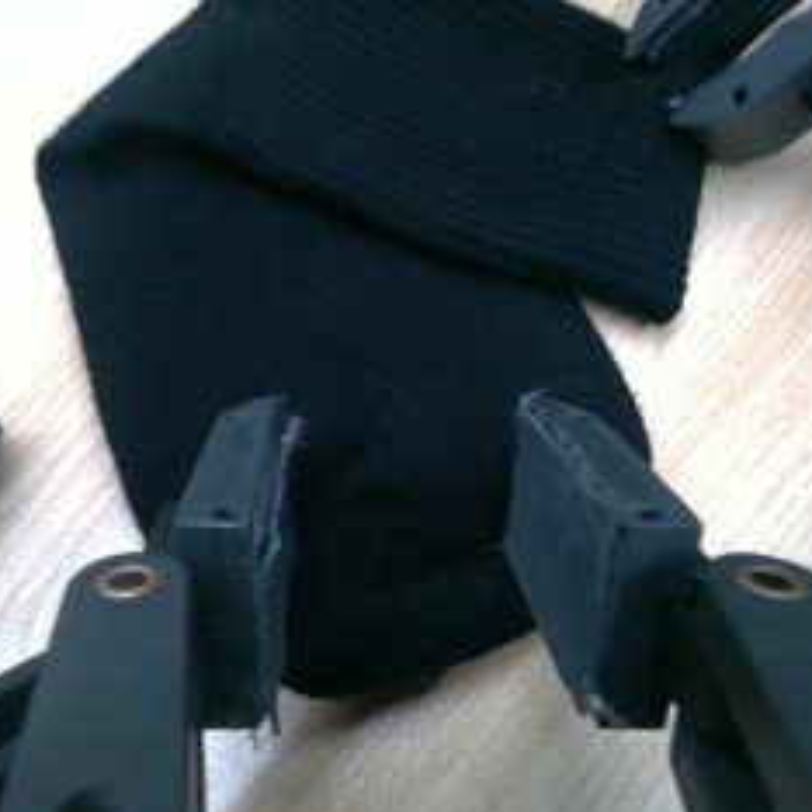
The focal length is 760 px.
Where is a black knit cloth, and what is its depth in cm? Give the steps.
Location: (355, 178)
Opposite edges: (99, 394), (687, 240)
Size in the image = √((687 − 99)² + (394 − 240)²) = 608 px
True size ≈ 10.7 cm
Depth = focal length × true size / size in the image = 760 × 10.7 / 608 = 13.4 cm
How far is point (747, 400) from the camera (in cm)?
12.6
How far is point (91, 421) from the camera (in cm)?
12.7
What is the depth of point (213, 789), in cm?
10.3
